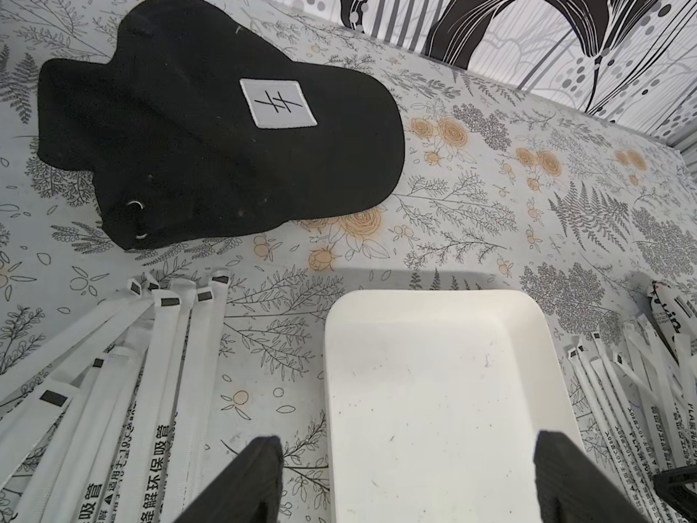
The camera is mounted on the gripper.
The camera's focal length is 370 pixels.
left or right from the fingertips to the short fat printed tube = right
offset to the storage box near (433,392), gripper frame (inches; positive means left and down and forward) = [-1.0, 5.2, 5.3]
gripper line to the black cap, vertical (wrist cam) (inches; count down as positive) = -1.6
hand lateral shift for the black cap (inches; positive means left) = 4.4
